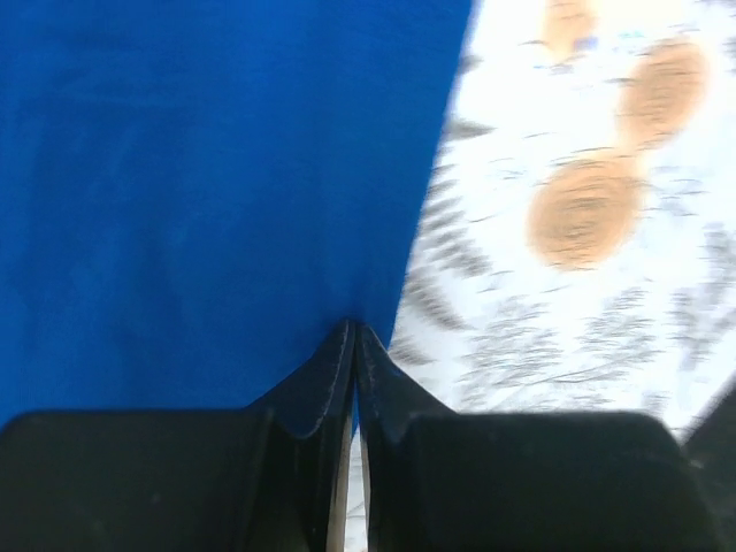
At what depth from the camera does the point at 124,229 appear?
125 mm

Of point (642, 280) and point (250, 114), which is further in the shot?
point (642, 280)

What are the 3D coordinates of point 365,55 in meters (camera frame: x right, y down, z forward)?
(0.002, -0.059, 0.118)

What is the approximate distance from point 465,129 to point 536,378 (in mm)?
100

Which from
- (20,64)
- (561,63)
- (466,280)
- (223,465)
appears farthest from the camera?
(466,280)

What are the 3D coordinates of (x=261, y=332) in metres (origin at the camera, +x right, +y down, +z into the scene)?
(-0.031, 0.017, 0.144)

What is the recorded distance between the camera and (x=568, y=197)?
145 mm

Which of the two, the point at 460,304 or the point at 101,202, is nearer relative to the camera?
the point at 101,202

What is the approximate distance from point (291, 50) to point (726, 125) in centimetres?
13.9

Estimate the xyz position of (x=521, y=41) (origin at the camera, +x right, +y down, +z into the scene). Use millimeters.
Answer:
(45, -66, 124)

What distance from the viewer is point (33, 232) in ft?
0.401

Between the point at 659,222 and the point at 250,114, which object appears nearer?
the point at 250,114

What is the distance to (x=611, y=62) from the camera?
130 mm

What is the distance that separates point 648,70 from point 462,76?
0.058 m

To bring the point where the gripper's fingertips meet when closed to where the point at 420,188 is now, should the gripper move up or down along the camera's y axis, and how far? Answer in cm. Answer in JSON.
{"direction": "up", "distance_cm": 4.6}

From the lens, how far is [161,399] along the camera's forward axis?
0.483 ft

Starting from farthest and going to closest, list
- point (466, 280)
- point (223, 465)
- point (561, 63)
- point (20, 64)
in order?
point (466, 280)
point (561, 63)
point (20, 64)
point (223, 465)

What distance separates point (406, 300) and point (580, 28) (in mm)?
94

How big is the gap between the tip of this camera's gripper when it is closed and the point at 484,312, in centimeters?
4.7

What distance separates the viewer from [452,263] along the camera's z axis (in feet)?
0.487

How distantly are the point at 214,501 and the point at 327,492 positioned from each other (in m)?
0.027

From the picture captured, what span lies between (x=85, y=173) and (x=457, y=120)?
10.3 centimetres

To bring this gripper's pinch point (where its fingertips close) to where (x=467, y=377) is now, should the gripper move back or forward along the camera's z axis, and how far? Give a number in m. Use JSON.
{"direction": "forward", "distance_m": 0.019}

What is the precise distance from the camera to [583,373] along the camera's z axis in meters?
0.177

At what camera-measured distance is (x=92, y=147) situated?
0.116 meters

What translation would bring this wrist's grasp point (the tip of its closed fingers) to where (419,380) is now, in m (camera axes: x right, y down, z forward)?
(0.023, 0.019, 0.016)

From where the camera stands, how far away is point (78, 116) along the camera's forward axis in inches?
4.46
